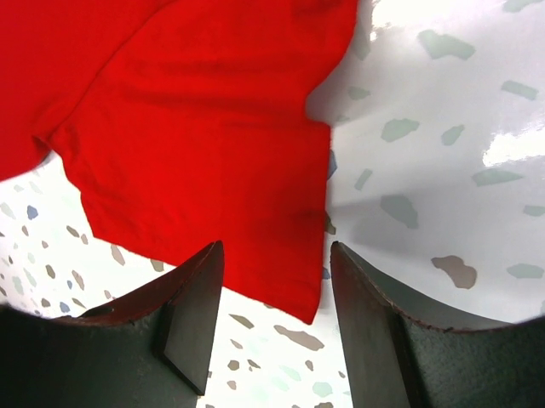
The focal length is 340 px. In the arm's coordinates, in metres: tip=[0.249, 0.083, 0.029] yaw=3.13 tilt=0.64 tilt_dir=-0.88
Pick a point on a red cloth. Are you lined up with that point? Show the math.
Red cloth: at (167, 104)
Where the gripper would land if lowered vertically: (294, 231)
Error right in the image ≈ -0.069 m
Error up in the image ≈ 0.058 m
Image right, in the arm's axes = (cos(yaw), sin(yaw)) = (cos(3.13), sin(3.13)) = (-1.000, 0.012)
Image up, in the arm's axes = (-sin(yaw), cos(yaw)) = (-0.012, -1.000)
Move = error right × image right + error up × image up = -0.069 × (-1.000, 0.012) + 0.058 × (-0.012, -1.000) = (0.068, -0.059) m
New position = tip + move = (0.249, 0.083) + (0.068, -0.059) = (0.317, 0.024) m
Length of the move = √(0.068² + (-0.059)²) = 0.090 m
Lined up (within 0.02 m)? 0.090 ≥ 0.02, so no
